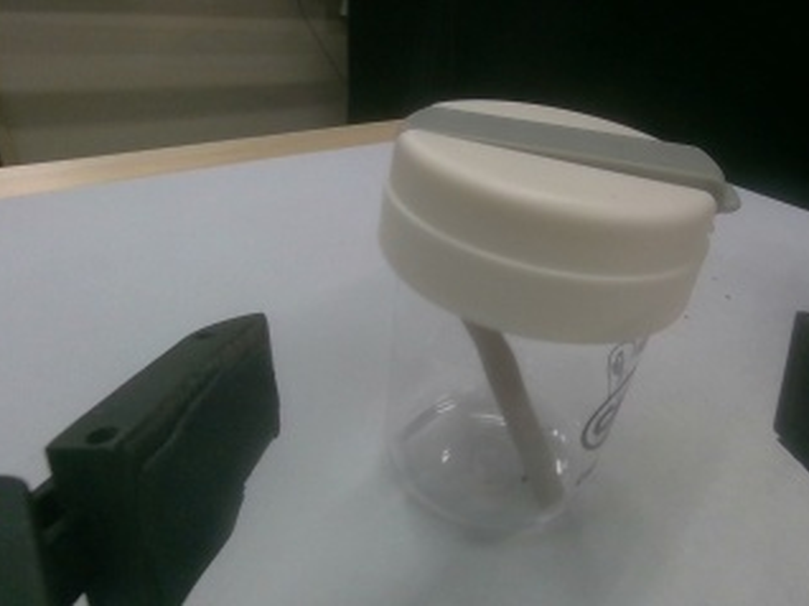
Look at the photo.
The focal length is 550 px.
Prompt: Tell me how wide the white lid near 550,245 is. Round it. Don't use digits.
Response: Four centimetres

Prompt: What's the distance to the white lid near 550,245 from the camera position? Round it. Don't use digits.
Response: Eleven centimetres

Prompt: Give me a length estimate for the white lid near 550,245. Round it. Don't use digits.
Response: Seven centimetres

Prompt: From the camera, how far is the grey strip near 662,161? Round it. Don't use digits.
Response: Thirteen centimetres

Prompt: How much distance lies between the grey strip near 662,161 and the white lid near 550,245, point to point? Round it. Don't use digits.
Response: Four centimetres

